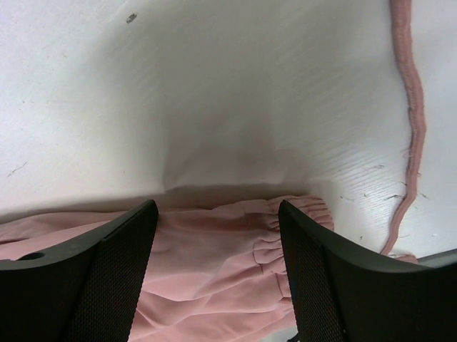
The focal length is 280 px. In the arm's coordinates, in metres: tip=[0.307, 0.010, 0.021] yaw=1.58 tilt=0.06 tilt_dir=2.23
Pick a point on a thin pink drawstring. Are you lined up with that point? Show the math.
Thin pink drawstring: pixel (414, 128)
Spot straight below the gripper: (216, 205)
Offset right in the image ≈ 0.096 m
Offset up in the image ≈ 0.039 m
Image right, in the arm's axes = (cos(yaw), sin(yaw)) = (cos(1.58), sin(1.58)) = (-0.009, 1.000)
Image up, in the arm's axes = (-sin(yaw), cos(yaw)) = (-1.000, -0.009)
Move = offset right × image right + offset up × image up = 0.096 × (-0.009, 1.000) + 0.039 × (-1.000, -0.009) = (-0.040, 0.096) m
Target = tip + move = (0.307, 0.010) + (-0.040, 0.096) = (0.267, 0.106) m
Length of the move = √((-0.040)² + 0.096²) = 0.104 m
Lined up (within 0.02 m)? 0.104 ≥ 0.02, so no
